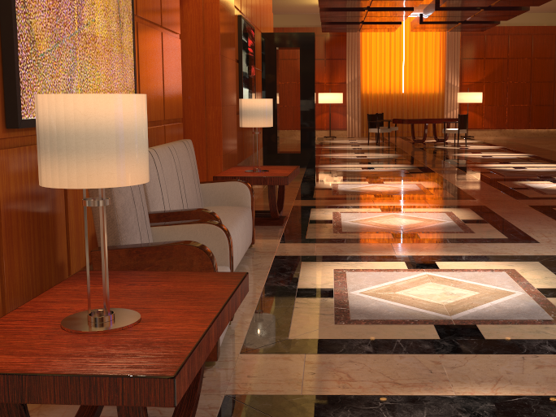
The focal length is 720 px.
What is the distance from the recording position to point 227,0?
29.7 feet

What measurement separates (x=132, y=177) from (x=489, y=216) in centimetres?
608

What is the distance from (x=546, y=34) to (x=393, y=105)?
18.7 ft

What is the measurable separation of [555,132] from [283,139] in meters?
9.45

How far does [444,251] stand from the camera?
593 centimetres

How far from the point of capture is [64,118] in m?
2.14

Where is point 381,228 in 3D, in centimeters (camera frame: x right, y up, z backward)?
(102, -19, -707)

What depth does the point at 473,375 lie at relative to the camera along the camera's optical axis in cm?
326

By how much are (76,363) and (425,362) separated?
1.91 metres

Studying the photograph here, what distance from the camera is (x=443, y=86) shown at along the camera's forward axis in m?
24.3

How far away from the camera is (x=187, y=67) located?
8.54 metres

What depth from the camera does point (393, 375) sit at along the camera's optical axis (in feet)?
10.8

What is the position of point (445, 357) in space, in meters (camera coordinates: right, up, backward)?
(0.82, -0.73, -3.50)

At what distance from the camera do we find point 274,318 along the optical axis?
419 centimetres

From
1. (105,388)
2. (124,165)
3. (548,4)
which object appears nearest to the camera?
(105,388)

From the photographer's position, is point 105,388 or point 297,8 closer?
point 105,388

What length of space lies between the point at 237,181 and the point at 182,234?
216cm

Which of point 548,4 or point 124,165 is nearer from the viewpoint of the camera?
point 124,165

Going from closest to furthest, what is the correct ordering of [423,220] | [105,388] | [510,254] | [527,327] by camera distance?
[105,388] → [527,327] → [510,254] → [423,220]

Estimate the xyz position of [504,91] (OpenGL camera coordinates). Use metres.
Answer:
(7.76, 4.01, -24.21)

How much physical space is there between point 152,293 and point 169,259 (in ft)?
1.99

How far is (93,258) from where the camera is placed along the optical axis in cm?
335

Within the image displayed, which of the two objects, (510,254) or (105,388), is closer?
(105,388)
